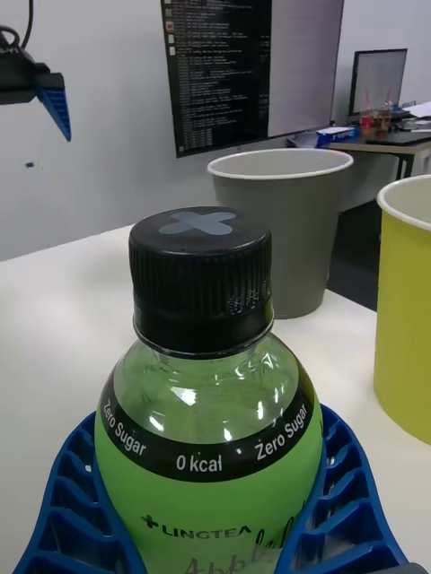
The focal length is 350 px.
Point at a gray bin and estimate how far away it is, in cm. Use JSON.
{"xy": [301, 200], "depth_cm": 44.5}
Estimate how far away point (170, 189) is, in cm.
198.8
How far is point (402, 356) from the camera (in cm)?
33.2
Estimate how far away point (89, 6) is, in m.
1.441
